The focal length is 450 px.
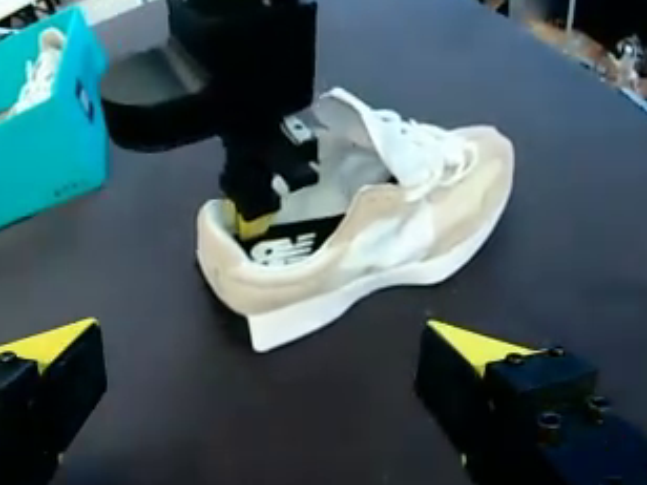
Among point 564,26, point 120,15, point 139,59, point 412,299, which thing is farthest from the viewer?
point 564,26

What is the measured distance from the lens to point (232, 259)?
28.6cm

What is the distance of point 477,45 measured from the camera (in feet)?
1.86

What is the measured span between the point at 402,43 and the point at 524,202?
33.1 cm

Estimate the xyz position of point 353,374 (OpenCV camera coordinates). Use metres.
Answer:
(0.025, 0.102, 0.330)

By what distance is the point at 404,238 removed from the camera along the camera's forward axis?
32.1 centimetres

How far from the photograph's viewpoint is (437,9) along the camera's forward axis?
64.8 centimetres

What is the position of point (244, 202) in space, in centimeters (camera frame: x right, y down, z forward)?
(-5.1, -2.6, 28.7)

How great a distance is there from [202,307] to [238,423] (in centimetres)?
11.4

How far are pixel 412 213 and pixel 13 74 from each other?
0.77m

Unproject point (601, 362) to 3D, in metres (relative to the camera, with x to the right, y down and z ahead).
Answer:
(0.221, 0.104, 0.295)

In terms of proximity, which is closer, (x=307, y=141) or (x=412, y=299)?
(x=307, y=141)

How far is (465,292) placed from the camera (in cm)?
35.6

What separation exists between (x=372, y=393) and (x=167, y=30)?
77.0 centimetres

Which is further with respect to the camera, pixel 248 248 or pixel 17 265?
pixel 17 265

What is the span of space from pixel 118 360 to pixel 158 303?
0.07m

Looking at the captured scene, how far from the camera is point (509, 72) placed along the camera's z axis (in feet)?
1.71

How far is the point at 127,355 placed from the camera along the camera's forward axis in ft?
1.18

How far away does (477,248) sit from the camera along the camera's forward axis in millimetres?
364

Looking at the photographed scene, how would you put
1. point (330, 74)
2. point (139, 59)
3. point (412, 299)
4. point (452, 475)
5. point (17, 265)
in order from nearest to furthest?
point (139, 59), point (452, 475), point (412, 299), point (17, 265), point (330, 74)

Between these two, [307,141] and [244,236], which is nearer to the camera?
[307,141]

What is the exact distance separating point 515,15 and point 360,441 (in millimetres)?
2270

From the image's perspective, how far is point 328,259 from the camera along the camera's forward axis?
290mm
